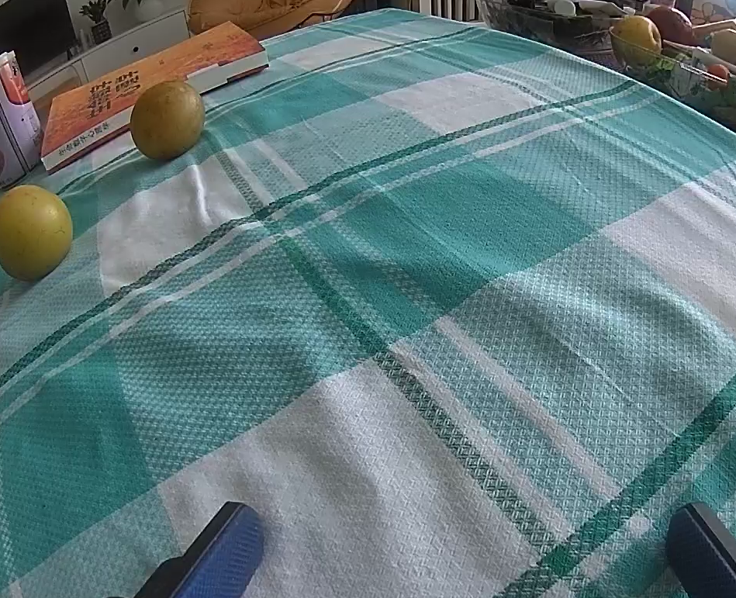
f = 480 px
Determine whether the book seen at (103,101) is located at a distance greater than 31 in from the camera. nope
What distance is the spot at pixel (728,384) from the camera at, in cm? 11.2
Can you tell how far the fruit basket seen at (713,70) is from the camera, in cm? 35.3
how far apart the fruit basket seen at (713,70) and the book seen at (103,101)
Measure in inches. 22.5
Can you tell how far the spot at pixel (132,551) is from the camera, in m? 0.110
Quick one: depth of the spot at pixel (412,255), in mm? 170
